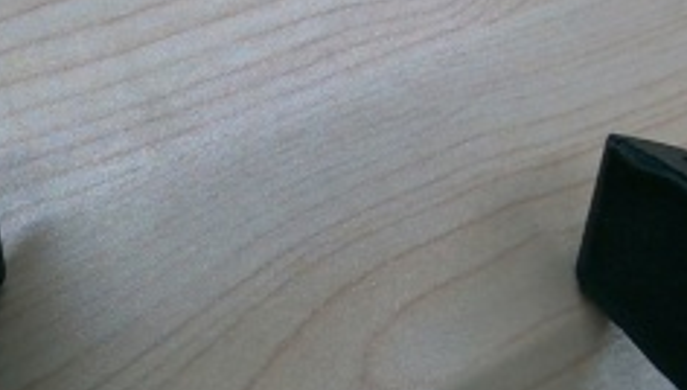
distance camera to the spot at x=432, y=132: 0.108 m
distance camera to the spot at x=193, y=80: 0.105 m
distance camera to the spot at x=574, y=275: 0.103 m
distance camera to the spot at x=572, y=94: 0.116 m
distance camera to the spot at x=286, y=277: 0.095 m
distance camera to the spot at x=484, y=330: 0.097 m
